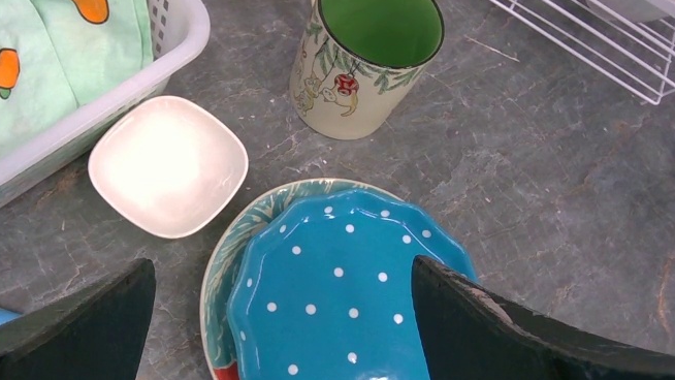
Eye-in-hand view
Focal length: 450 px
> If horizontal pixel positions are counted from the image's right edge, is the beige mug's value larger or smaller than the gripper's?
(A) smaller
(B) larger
(A) smaller
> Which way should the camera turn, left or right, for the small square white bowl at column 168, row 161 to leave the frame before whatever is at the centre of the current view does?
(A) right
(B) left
(A) right
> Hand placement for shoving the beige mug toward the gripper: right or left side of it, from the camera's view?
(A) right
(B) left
(A) right
